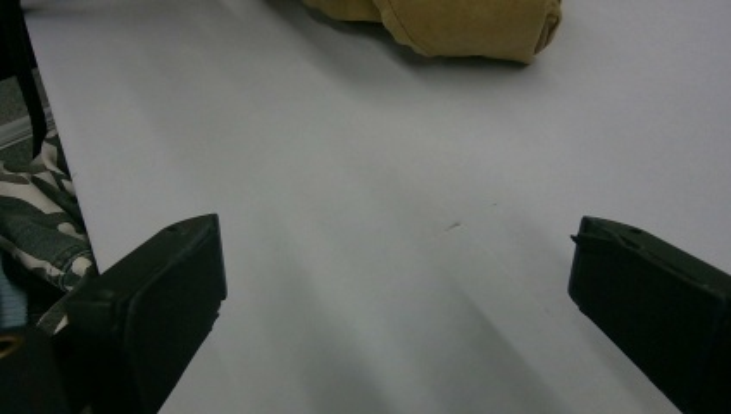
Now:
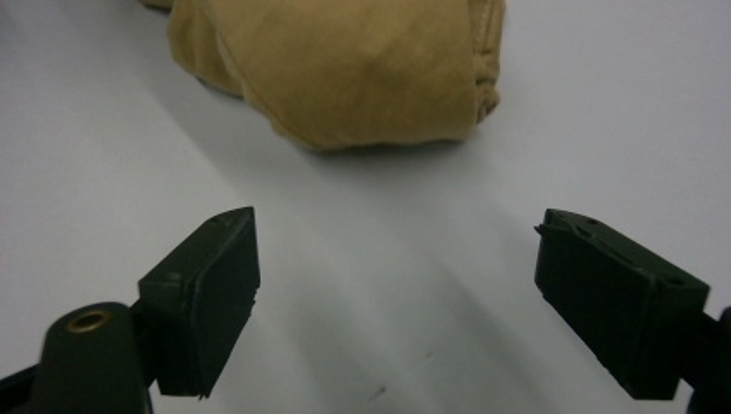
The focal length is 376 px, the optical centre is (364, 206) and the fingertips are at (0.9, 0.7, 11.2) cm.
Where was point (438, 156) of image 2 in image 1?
[502, 80]
